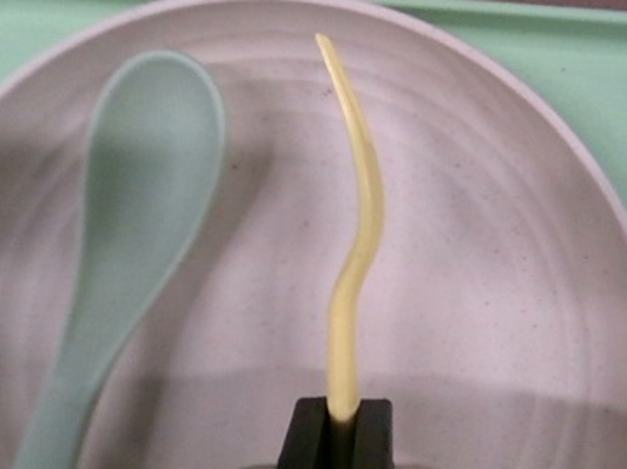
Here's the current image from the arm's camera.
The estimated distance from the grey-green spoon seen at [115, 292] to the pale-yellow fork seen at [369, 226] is 7 cm.
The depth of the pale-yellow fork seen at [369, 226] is 19 cm.
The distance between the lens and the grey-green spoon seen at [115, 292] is 18 cm.
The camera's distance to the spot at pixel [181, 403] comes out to 20 cm.
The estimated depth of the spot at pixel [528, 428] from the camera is 19 cm.
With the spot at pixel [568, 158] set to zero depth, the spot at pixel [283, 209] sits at 3 cm.
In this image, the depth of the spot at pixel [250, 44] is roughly 18 cm.
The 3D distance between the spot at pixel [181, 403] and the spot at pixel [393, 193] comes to 8 cm.
